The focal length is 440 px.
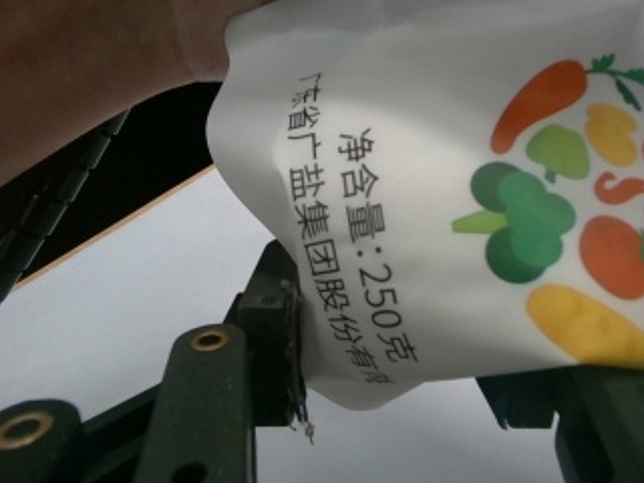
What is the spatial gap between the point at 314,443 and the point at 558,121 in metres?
0.173

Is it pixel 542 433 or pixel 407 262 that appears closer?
pixel 407 262

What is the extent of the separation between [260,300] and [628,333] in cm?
5.8

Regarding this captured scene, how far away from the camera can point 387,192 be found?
0.069 metres

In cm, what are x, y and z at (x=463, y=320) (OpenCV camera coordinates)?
(2.2, 1.2, 6.5)

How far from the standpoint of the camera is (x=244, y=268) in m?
0.314

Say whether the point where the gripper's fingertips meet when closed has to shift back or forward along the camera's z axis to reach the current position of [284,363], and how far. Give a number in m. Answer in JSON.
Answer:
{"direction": "back", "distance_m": 0.036}

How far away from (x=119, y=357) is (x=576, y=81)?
27.3 centimetres

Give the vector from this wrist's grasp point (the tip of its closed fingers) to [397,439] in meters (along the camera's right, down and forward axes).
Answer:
(0.017, 0.079, 0.075)

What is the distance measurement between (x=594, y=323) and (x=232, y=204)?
1.187ft

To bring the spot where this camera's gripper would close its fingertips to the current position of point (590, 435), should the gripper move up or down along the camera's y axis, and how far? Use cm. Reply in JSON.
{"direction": "down", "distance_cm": 1.9}

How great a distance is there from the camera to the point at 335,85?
7.5 centimetres

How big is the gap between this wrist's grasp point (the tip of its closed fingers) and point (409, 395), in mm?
116

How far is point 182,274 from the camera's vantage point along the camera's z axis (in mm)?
324

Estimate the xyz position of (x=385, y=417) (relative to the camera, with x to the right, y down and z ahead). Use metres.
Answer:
(0.029, 0.080, 0.197)

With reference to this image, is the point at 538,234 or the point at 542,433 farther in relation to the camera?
the point at 542,433

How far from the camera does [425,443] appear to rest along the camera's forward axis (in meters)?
0.183

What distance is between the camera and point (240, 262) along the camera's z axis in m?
0.319

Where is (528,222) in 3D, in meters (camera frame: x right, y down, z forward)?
(0.031, -0.003, 0.064)

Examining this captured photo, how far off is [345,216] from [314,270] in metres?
0.011

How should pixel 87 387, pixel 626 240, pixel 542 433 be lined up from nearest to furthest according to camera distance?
pixel 626 240 < pixel 542 433 < pixel 87 387

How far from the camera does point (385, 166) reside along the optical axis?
0.069 meters

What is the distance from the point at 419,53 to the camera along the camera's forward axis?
73 mm

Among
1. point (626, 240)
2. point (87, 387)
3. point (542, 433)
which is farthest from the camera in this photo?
point (87, 387)

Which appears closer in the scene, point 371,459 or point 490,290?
point 490,290

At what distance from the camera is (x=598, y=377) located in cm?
5.9
